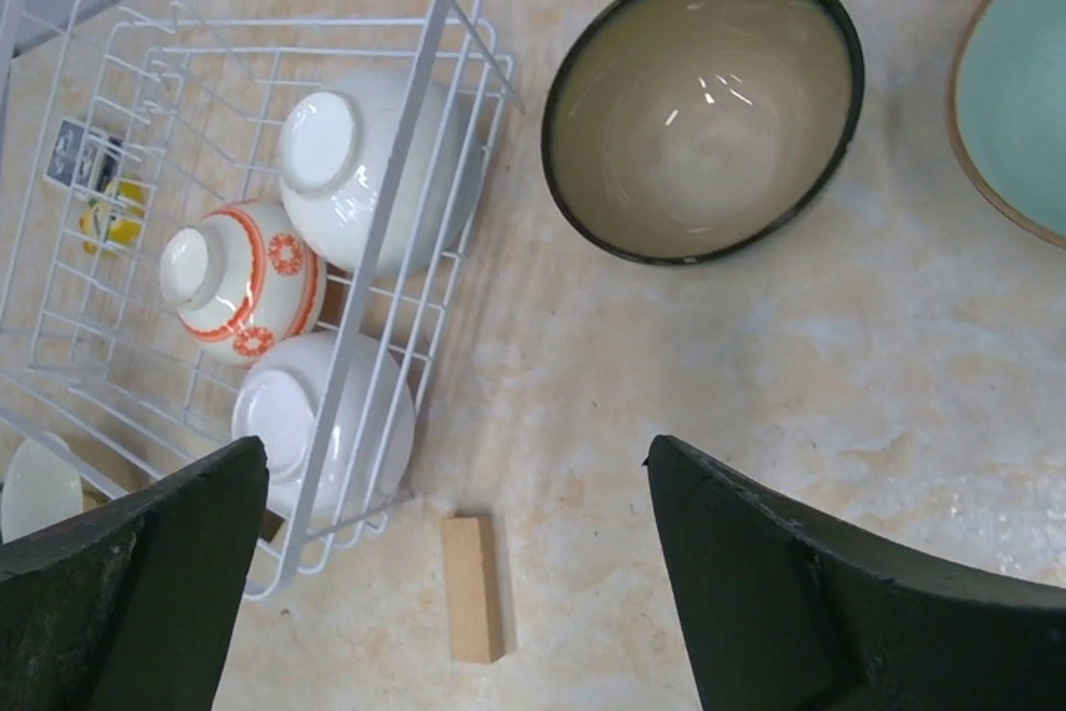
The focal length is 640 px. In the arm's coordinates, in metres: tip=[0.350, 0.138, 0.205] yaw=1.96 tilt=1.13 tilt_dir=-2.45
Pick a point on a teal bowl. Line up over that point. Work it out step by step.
Teal bowl: at (1025, 107)
Spot straight below the gripper: (667, 460)
Gap right in the image ~ 0.144 m
Gap up in the image ~ 0.124 m
Image right, in the arm's axes = (cos(yaw), sin(yaw)) = (cos(1.96), sin(1.96)) = (-0.379, 0.925)
Image up, in the arm's axes = (-sin(yaw), cos(yaw)) = (-0.925, -0.379)
Move = gap right * image right + gap up * image up = 0.144 * (-0.379, 0.925) + 0.124 * (-0.925, -0.379) = (-0.169, 0.086) m
Goal = tip + move = (0.350, 0.138) + (-0.169, 0.086) = (0.181, 0.224) m
Length of the move = sqrt((-0.169)**2 + 0.086**2) = 0.190 m
Lined up before the move (within 0.02 m)? 0.190 >= 0.02, so no
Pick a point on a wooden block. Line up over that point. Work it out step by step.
Wooden block: at (475, 630)
Spot straight below the gripper: (667, 460)
Gap right in the image ~ -0.101 m
Gap up in the image ~ -0.088 m
Image right, in the arm's axes = (cos(yaw), sin(yaw)) = (cos(1.96), sin(1.96)) = (-0.379, 0.925)
Image up, in the arm's axes = (-sin(yaw), cos(yaw)) = (-0.925, -0.379)
Move = gap right * image right + gap up * image up = -0.101 * (-0.379, 0.925) + (-0.088) * (-0.925, -0.379) = (0.120, -0.060) m
Goal = tip + move = (0.350, 0.138) + (0.120, -0.060) = (0.470, 0.078) m
Length of the move = sqrt(0.120**2 + (-0.060)**2) = 0.134 m
Lined up before the move (within 0.02 m)? 0.134 >= 0.02, so no
